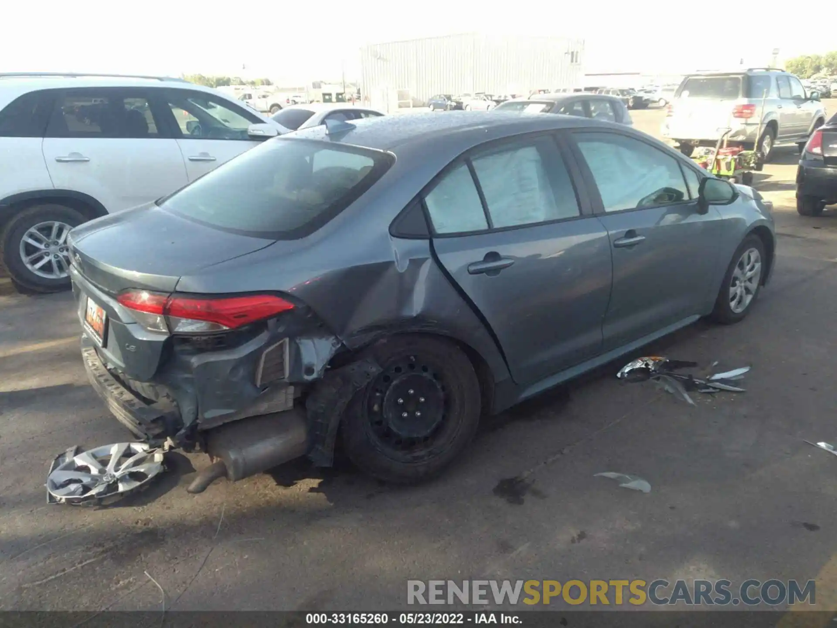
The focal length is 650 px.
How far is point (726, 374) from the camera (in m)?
4.160
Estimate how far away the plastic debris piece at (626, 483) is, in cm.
311.9
